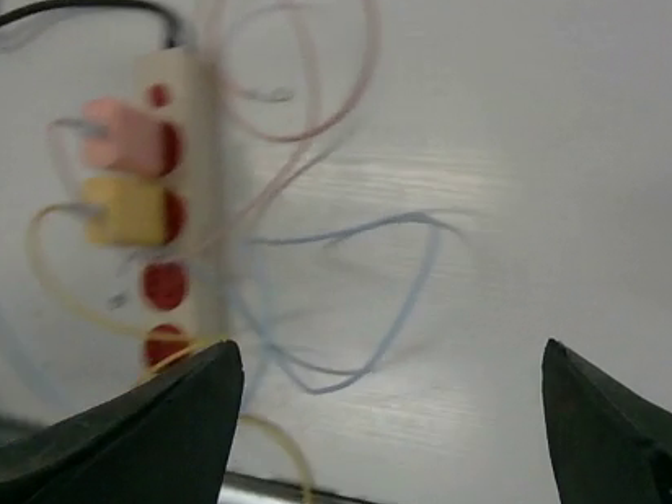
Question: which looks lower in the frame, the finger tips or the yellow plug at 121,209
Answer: the finger tips

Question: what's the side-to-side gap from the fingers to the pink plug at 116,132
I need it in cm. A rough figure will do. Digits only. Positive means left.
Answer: 17

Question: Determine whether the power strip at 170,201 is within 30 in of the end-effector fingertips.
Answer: yes

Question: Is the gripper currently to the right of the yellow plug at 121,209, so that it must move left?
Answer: yes

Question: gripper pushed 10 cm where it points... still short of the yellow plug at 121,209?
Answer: yes

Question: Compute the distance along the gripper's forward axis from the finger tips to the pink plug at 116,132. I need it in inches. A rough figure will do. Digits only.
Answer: 9

